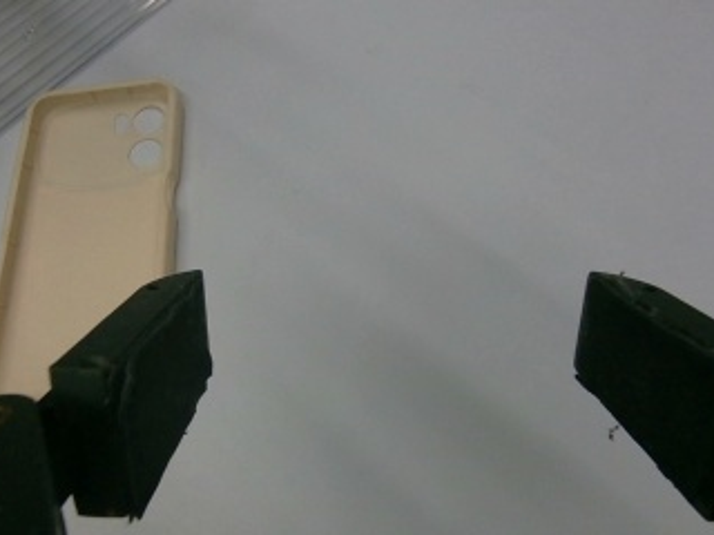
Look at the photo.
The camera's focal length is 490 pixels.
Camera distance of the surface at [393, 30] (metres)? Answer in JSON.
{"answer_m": 0.271}

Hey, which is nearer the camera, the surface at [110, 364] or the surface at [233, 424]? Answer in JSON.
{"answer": "surface at [110, 364]"}

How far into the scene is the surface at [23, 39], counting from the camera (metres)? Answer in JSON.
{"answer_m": 0.282}

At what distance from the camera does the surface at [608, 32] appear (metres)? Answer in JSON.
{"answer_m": 0.262}

